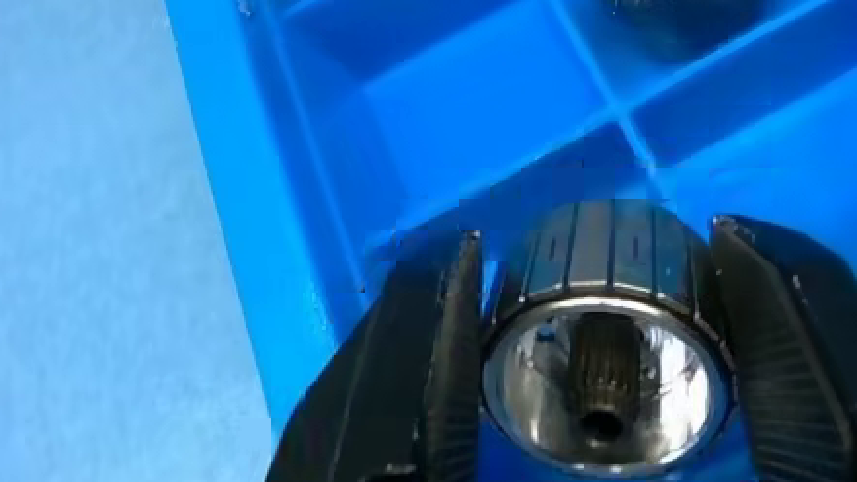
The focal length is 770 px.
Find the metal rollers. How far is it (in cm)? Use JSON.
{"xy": [604, 330], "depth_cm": 9.6}
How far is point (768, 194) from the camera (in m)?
0.148
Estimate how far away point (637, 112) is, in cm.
13.0
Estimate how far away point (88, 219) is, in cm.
20.0
